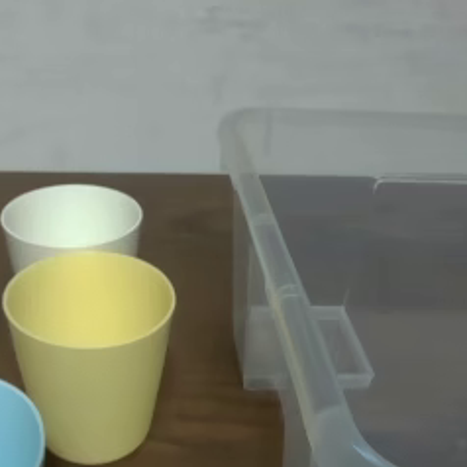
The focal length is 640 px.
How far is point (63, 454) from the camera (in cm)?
30.4
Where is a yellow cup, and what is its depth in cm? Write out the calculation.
Location: (87, 301)
Edges: (77, 254), (128, 452)
Size in pixels = sqrt((128 - 77)^2 + (452 - 254)^2) = 204 px
Real size: about 10.0 cm
Distance from the camera = focal length * real size / size in pixels = 640 * 10.0 / 204 = 31.4 cm
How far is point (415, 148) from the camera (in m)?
0.374
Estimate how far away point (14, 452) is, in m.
0.234
